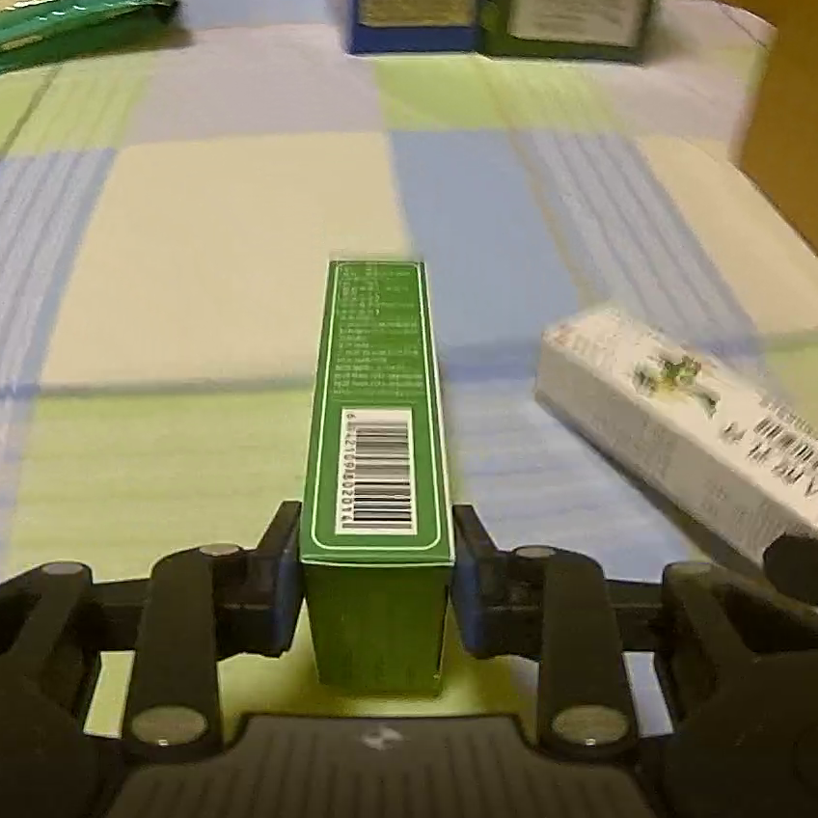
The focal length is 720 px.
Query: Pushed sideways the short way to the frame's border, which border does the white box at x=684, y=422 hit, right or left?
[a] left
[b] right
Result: b
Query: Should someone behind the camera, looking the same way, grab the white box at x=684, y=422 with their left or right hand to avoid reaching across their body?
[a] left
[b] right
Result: b
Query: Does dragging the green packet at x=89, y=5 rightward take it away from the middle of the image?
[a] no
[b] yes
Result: a
